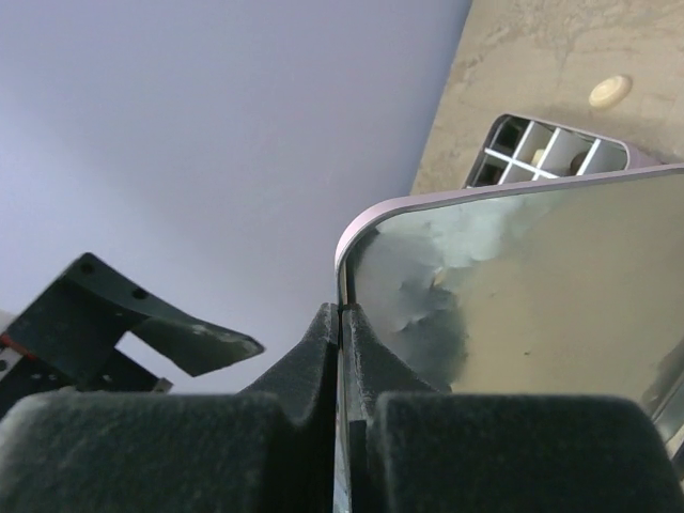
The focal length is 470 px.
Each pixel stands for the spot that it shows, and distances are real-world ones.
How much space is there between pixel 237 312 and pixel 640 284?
0.615 metres

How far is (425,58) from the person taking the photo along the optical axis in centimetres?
72.7

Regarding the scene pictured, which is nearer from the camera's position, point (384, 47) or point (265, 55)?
point (265, 55)

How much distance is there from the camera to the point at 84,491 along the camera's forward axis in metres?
0.030

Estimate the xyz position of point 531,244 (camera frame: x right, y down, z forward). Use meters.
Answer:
(0.065, -0.004, 0.159)

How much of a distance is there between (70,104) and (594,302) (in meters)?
0.621

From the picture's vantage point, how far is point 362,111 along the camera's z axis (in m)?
0.713

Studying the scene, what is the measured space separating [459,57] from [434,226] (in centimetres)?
64.1

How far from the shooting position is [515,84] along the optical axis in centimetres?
57.4

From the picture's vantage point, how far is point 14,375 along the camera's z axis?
0.240 meters

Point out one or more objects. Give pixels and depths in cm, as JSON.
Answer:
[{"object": "box", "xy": [547, 150], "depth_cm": 44.1}]

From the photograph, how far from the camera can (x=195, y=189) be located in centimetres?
65.4

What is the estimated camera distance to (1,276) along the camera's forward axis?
0.592 metres

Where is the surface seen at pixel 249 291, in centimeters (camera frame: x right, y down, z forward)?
(-14.3, 5.4, 72.2)

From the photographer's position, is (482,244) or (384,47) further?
(384,47)

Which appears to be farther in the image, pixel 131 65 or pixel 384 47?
pixel 384 47

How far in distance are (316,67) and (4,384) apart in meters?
0.568

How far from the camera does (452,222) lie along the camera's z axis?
5.75 inches
